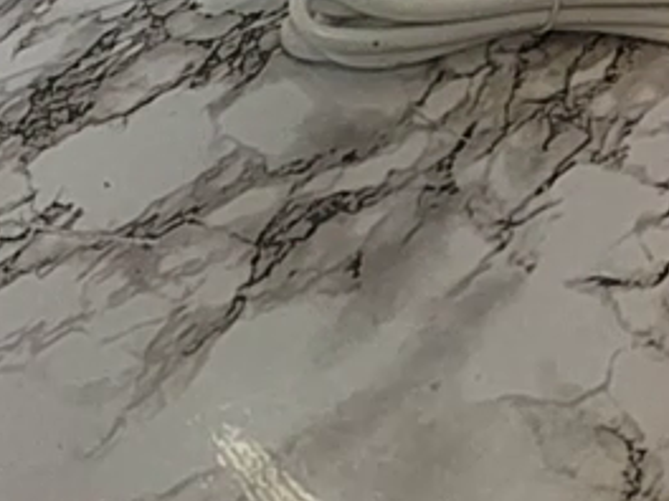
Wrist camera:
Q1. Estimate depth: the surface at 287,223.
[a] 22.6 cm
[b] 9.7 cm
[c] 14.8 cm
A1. a

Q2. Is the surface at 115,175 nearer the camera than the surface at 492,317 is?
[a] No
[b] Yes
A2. a

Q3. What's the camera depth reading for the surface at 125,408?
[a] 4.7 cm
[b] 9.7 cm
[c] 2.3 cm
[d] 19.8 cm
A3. d

